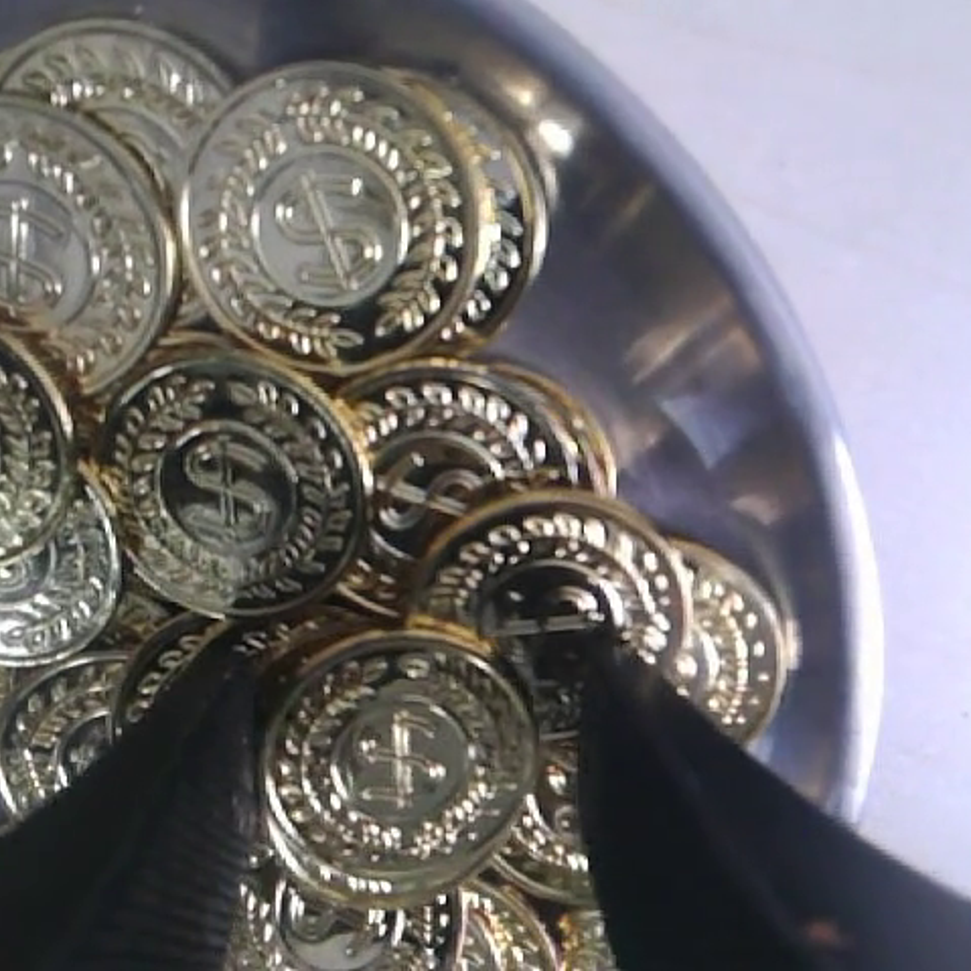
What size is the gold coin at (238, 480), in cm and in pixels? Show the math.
Physical size ≈ 3.2 cm
Opposite edges: (194, 356), (284, 608)
Size in pixels = √((284 - 194)² + (608 - 356)²) = 268 px
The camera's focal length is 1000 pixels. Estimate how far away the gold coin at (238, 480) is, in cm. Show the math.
Depth = focal length × physical size / size in pixels = 1000 × 3.2 / 268 = 11.9 cm
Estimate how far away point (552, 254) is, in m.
0.113
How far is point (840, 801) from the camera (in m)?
0.133
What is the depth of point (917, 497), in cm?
12.8
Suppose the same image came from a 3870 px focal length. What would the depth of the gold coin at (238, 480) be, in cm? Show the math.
Depth = focal length × physical size / size in pixels = 3870 × 3.2 / 268 = 46.2 cm
